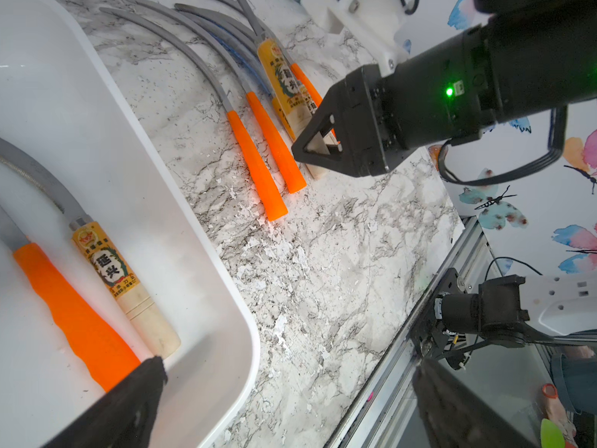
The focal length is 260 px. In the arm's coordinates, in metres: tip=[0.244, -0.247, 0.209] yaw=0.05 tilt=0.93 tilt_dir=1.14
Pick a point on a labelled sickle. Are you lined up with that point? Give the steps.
Labelled sickle: pixel (122, 275)
Where the gripper would land if it went straight down: (180, 334)
Offset right in the picture ~ -0.059 m
Offset up in the picture ~ 0.047 m
Picture right, in the arm's axes = (cos(yaw), sin(yaw)) = (cos(0.05), sin(0.05)) = (0.999, 0.050)
Picture up, in the arm's axes = (-sin(yaw), cos(yaw)) = (-0.050, 0.999)
Move = offset right * picture right + offset up * picture up = -0.059 * (0.999, 0.050) + 0.047 * (-0.050, 0.999) = (-0.061, 0.044) m
New position = tip + move = (0.244, -0.247) + (-0.061, 0.044) = (0.183, -0.203) m
Length of the move = sqrt((-0.061)**2 + 0.044**2) = 0.075 m
Lined up (within 0.02 m)? 0.075 >= 0.02, so no
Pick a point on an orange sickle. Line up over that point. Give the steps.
Orange sickle: pixel (74, 319)
Where the gripper would land if it went straight down: (180, 334)
Offset right in the picture ~ -0.086 m
Offset up in the picture ~ 0.014 m
Picture right, in the arm's axes = (cos(yaw), sin(yaw)) = (cos(0.05), sin(0.05)) = (0.999, 0.050)
Picture up, in the arm's axes = (-sin(yaw), cos(yaw)) = (-0.050, 0.999)
Move = offset right * picture right + offset up * picture up = -0.086 * (0.999, 0.050) + 0.014 * (-0.050, 0.999) = (-0.087, 0.010) m
New position = tip + move = (0.244, -0.247) + (-0.087, 0.010) = (0.157, -0.237) m
Length of the move = sqrt((-0.087)**2 + 0.010**2) = 0.088 m
Lined up before moving (within 0.02 m)? 0.088 >= 0.02, so no
